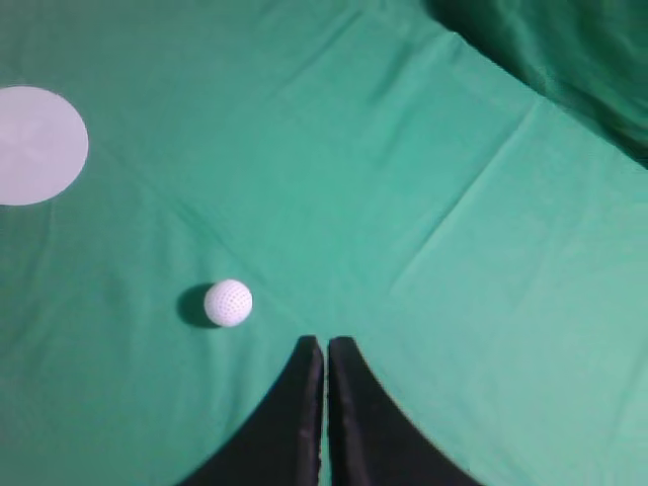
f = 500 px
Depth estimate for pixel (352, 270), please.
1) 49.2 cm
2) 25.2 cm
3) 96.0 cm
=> 1) 49.2 cm
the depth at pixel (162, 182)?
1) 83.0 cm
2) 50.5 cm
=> 2) 50.5 cm
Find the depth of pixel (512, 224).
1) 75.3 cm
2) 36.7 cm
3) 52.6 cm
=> 3) 52.6 cm
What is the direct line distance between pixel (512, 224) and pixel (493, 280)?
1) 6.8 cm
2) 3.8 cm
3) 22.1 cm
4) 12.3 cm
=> 1) 6.8 cm
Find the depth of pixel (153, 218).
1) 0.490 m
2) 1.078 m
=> 1) 0.490 m
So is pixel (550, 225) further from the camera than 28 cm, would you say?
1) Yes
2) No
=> 1) Yes
